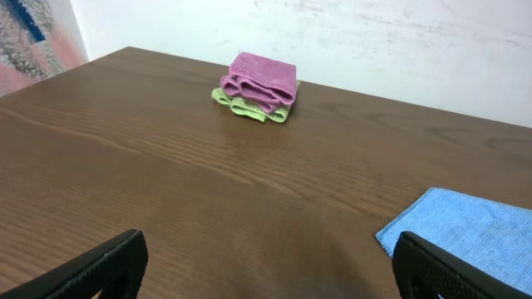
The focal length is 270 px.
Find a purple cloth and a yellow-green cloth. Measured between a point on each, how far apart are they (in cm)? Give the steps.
Purple cloth: pixel (259, 80), depth ≈ 42.2 cm
Yellow-green cloth: pixel (243, 107), depth ≈ 44.2 cm
Gap across the image ≈ 4.9 cm
Depth gap = 44.2 - 42.2 = 2.0 cm
Total distance = √(gap across the image² + depth gap²) = √(4.9² + 2.0²) = 5.3 cm
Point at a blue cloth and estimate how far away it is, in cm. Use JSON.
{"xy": [479, 227], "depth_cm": 31.2}
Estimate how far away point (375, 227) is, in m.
0.302
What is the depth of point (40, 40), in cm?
68.9
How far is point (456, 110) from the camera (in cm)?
58.4
